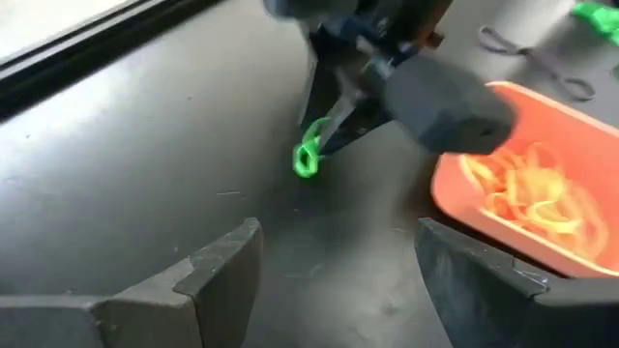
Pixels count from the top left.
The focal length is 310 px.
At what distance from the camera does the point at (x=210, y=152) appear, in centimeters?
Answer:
Maybe 24cm.
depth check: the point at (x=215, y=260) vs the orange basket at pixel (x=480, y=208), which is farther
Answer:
The more distant is the orange basket at pixel (x=480, y=208).
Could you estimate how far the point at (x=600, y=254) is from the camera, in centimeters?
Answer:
About 22cm.
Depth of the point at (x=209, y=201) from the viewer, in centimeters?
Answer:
Roughly 22cm from the viewpoint.
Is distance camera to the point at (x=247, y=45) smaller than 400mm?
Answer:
yes
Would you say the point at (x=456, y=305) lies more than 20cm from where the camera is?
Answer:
no
